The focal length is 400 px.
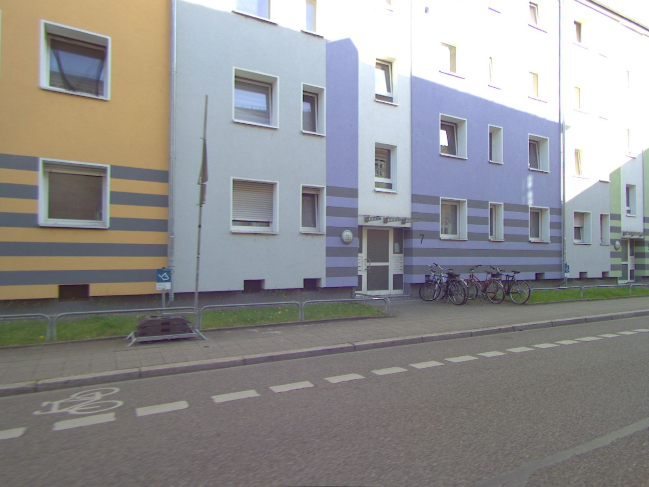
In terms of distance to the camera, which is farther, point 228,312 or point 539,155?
point 539,155

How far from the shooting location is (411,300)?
460 inches

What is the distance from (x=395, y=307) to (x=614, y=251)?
47.1 ft

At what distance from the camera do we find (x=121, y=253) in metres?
9.01

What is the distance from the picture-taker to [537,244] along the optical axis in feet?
52.3

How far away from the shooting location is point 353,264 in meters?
11.9

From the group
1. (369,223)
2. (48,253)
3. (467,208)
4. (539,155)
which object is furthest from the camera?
(539,155)

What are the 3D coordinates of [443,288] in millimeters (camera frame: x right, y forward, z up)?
(3632, 12118, -1307)

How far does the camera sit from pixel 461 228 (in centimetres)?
1417

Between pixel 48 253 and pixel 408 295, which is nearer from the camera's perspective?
pixel 48 253

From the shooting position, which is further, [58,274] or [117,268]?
[117,268]

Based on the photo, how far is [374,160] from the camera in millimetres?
14778

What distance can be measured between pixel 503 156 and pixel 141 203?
12.7 meters

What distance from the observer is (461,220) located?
46.3 feet

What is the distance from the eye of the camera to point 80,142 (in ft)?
28.4

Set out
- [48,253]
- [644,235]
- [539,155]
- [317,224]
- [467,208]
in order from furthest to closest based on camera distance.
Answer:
1. [644,235]
2. [539,155]
3. [467,208]
4. [317,224]
5. [48,253]

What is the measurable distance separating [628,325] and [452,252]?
5.74 meters

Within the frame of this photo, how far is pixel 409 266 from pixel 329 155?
4.36 m

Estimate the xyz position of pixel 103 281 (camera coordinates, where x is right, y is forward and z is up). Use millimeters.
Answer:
(-4865, 8836, -807)

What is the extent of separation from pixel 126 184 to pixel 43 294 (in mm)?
2796

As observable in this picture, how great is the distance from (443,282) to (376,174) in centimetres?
384

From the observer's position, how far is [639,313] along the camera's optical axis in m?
10.6

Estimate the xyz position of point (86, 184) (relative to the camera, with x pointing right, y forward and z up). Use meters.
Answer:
(-5.37, 9.06, 1.28)
